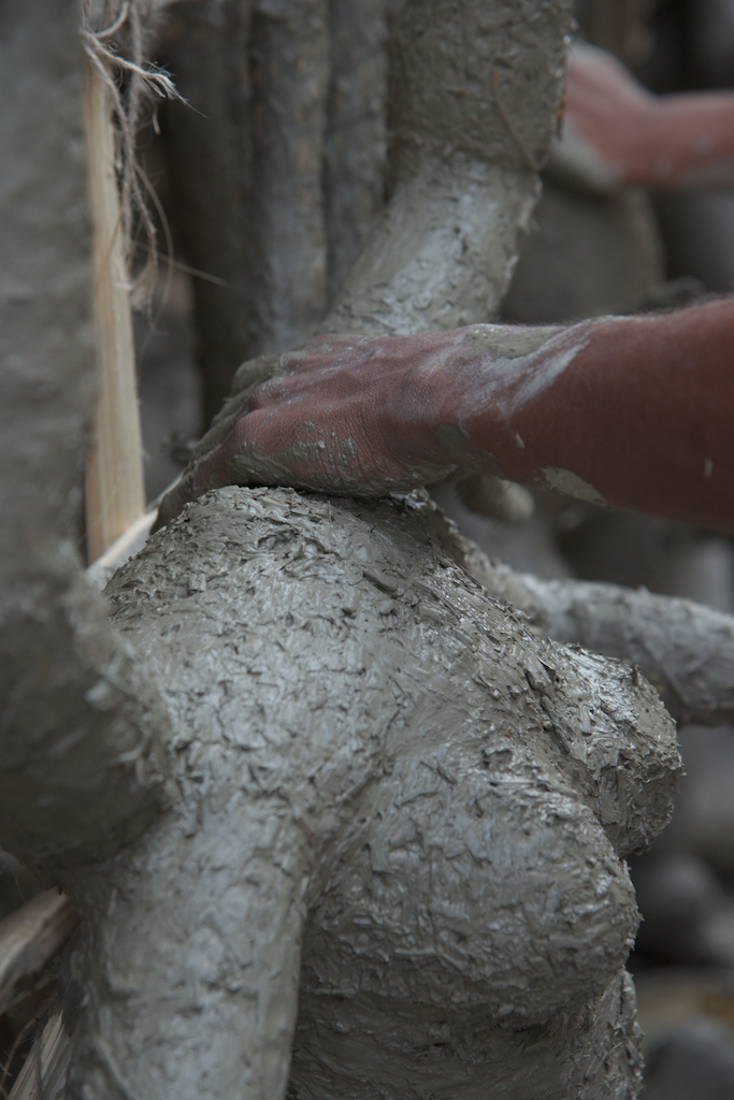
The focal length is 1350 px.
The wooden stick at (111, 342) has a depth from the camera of 687 mm.
